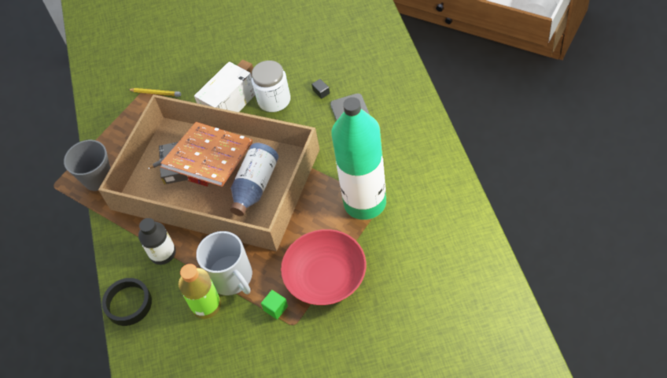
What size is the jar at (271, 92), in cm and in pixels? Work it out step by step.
True span ≈ 11.1 cm
Edges: (264, 62), (276, 110)
Span in pixels = √((276 - 264)² + (110 - 62)²) = 49 px
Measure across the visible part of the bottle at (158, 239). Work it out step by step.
True span ≈ 5.2 cm
Edges: (143, 248), (167, 234)
Span in pixels = √((167 - 143)² + (248 - 234)²) = 28 px
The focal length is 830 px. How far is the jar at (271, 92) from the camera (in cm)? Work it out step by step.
Depth = focal length × true span / span in pixels = 830 × 11.1 / 49 = 188.0 cm
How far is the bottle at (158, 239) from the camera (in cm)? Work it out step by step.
Depth = focal length × true span / span in pixels = 830 × 5.2 / 28 = 154.1 cm
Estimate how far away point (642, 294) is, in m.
2.452
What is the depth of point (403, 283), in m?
1.583
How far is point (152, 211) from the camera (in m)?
1.687
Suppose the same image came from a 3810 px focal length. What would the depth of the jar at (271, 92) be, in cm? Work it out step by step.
Depth = focal length × true span / span in pixels = 3810 × 11.1 / 49 = 863.1 cm
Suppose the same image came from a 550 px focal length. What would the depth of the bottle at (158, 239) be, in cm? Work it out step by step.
Depth = focal length × true span / span in pixels = 550 × 5.2 / 28 = 102.1 cm
